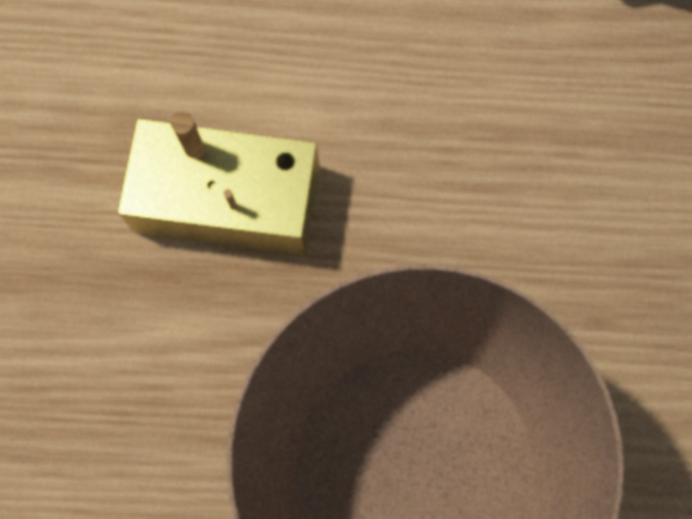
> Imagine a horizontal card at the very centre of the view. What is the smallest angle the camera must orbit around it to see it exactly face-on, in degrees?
14°.
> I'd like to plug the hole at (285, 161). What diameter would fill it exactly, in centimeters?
1.0 cm.
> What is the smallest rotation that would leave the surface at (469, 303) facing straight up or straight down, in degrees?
81°.
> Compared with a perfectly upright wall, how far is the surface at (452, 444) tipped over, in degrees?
90°.
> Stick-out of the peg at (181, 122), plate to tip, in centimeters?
3.6 cm.
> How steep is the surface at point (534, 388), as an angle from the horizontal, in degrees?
68°.
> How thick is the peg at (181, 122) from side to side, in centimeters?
1.1 cm.
